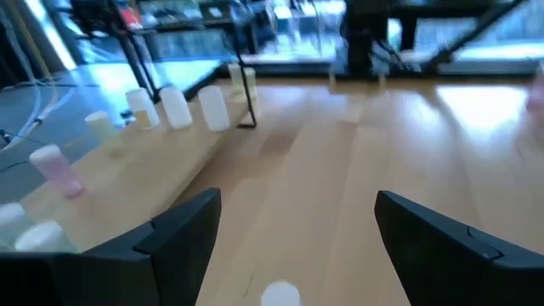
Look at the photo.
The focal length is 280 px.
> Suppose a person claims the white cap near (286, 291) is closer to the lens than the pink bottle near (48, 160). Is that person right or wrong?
right
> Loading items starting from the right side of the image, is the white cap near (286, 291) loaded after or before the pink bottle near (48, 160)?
before
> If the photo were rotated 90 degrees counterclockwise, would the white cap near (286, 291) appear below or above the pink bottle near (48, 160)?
above
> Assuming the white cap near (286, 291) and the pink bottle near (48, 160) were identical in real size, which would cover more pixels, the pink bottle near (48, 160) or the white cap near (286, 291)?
the white cap
